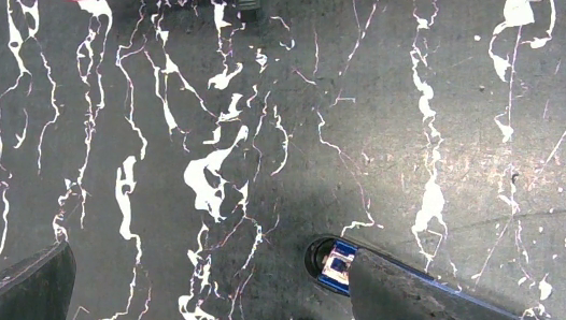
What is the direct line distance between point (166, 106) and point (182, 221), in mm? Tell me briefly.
Close to 72 millimetres.
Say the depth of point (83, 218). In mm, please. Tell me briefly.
The depth is 285 millimetres.
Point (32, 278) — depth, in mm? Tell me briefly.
Roughly 108 millimetres.
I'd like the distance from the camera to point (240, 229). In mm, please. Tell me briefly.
272 millimetres from the camera.
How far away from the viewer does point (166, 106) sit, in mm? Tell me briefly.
Close to 283 millimetres.
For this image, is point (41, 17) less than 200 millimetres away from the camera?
no
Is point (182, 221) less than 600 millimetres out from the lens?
yes
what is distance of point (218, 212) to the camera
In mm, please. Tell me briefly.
Around 274 millimetres.
